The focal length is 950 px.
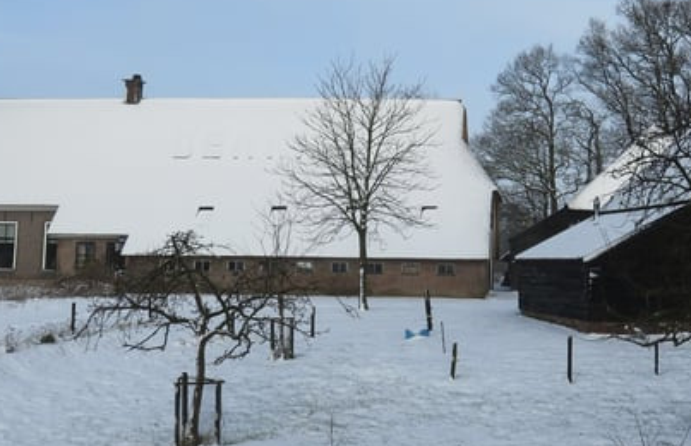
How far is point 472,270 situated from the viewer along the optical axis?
42150 mm

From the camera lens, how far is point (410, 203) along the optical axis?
4435cm

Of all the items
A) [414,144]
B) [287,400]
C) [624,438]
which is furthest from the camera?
[414,144]

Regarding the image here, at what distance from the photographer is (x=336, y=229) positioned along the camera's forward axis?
41673 mm

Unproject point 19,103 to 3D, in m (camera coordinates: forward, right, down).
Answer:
(52.15, -17.24, -6.41)

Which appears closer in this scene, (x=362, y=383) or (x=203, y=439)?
(x=203, y=439)

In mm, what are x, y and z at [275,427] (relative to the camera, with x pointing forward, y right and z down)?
(15696, -1094, 3252)

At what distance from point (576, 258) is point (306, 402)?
1154cm

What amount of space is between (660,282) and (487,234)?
54.1 ft

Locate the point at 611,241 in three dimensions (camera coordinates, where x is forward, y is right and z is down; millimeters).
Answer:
(25841, 7325, 511)

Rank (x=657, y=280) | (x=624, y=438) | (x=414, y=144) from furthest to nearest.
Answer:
(x=414, y=144) → (x=657, y=280) → (x=624, y=438)

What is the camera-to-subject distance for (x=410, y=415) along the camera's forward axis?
16293mm

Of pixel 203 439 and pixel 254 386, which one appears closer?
pixel 203 439

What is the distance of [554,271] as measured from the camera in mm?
29600

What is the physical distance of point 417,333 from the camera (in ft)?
84.9

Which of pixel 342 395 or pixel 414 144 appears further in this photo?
pixel 414 144

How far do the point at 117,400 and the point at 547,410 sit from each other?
772 centimetres

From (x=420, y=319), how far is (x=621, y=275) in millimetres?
7534

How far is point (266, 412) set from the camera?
16833mm

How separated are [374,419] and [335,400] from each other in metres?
1.65

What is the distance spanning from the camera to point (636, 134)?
49.6 ft

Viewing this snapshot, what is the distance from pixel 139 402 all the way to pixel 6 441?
3.07 meters

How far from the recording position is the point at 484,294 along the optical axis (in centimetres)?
4259
